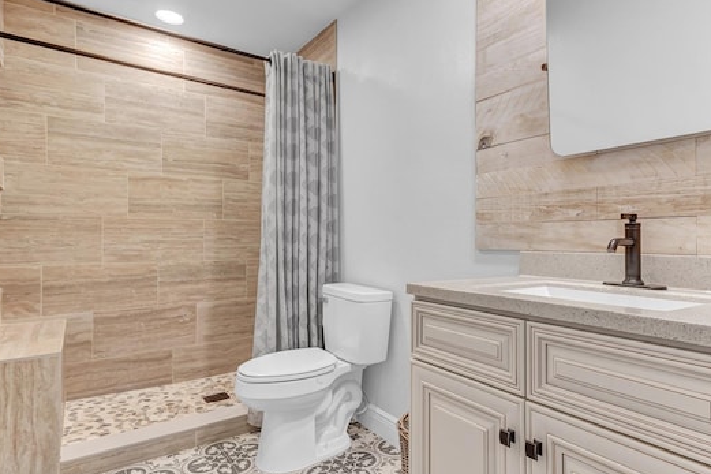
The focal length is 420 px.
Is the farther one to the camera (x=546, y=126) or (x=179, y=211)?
(x=179, y=211)

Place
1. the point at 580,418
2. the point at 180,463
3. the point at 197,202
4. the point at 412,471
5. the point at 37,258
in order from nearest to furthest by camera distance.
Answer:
the point at 580,418
the point at 412,471
the point at 180,463
the point at 37,258
the point at 197,202

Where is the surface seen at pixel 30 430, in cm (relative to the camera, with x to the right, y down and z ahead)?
(-133, 80, 179)

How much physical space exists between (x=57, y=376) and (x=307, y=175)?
150 cm

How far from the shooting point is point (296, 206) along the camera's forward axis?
7.97ft

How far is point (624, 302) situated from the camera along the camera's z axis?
1.08 m

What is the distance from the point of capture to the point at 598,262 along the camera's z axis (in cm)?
125

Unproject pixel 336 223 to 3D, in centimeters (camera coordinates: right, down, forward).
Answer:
(-11, -8, 256)

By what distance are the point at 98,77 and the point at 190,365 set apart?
1.91m

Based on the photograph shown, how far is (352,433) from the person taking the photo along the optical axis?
7.33ft

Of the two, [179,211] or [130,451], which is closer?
[130,451]

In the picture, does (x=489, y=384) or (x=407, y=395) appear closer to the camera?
(x=489, y=384)

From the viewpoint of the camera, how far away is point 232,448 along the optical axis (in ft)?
6.90

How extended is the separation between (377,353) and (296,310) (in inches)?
22.1

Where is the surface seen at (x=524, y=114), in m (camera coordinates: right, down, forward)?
(0.61, -0.44, 1.48)

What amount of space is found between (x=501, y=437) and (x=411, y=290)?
1.48 ft

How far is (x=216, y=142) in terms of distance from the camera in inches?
120

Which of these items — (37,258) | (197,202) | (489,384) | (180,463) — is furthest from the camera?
(197,202)

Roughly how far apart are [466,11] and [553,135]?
28.6 inches

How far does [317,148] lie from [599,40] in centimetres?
159

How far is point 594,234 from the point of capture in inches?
50.3

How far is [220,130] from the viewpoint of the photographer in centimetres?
306

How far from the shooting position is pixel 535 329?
2.92 feet
